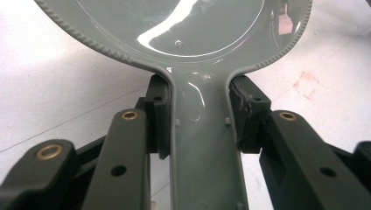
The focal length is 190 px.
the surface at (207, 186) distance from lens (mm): 82
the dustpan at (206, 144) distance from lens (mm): 89
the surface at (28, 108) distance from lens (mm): 161
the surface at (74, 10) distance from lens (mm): 104
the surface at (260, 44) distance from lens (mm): 125
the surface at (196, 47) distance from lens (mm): 126
